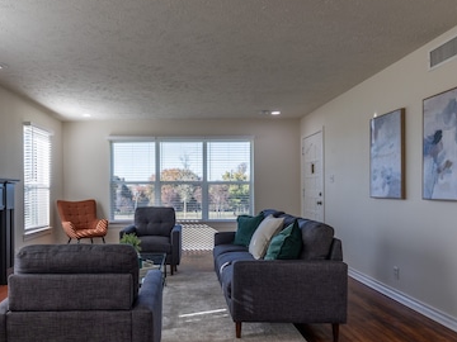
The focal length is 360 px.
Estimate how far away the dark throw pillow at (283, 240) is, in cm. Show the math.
Endpoints: (295, 219), (295, 259)
Real span ≈ 31.9 cm
Span in pixels = 259 - 219 = 40 px
Depth = focal length * real span / span in pixels = 360 * 31.9 / 40 = 287.1 cm
